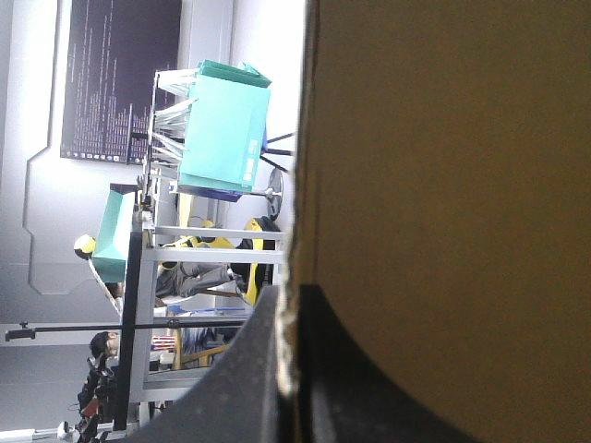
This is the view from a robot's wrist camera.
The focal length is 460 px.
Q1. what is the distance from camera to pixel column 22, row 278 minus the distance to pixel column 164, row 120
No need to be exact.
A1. 1.1 m

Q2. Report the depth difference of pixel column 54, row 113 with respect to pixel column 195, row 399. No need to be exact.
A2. 2.4 m

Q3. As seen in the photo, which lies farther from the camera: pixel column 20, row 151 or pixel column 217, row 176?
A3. Pixel column 20, row 151

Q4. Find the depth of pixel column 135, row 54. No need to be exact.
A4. 2.6 m

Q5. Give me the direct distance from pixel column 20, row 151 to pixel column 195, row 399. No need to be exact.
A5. 2.8 m

